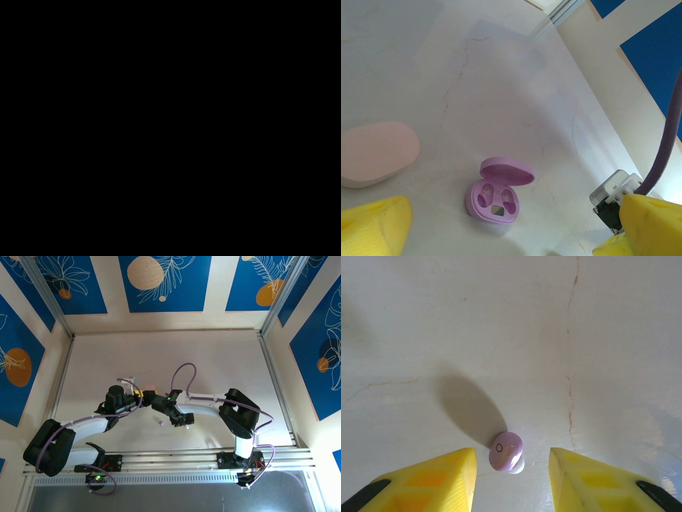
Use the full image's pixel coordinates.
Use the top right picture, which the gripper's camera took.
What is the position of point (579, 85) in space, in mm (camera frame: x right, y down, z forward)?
(197, -122, 610)

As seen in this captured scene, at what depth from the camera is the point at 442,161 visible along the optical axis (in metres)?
0.206

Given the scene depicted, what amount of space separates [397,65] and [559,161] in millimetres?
266

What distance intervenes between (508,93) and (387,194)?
227 mm

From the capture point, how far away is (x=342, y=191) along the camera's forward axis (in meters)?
0.143

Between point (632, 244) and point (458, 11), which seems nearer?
point (632, 244)

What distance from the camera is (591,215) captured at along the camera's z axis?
337 mm

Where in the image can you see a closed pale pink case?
[376,153]

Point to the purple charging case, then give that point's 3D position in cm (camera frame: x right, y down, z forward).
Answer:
(497, 193), at (-1.4, 6.6, 21.0)

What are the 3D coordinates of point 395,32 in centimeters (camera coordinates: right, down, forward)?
(-13.5, -11.0, 24.0)

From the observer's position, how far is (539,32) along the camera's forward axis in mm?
589

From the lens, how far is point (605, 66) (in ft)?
2.296

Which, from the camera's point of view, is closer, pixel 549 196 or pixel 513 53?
pixel 549 196

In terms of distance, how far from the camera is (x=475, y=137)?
25.0 cm

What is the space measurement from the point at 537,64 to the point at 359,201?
1.368 ft

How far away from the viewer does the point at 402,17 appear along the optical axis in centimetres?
25.8

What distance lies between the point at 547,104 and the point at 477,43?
0.558 ft

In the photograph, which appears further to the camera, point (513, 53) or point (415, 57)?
point (513, 53)

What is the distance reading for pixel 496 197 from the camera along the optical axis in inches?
8.13
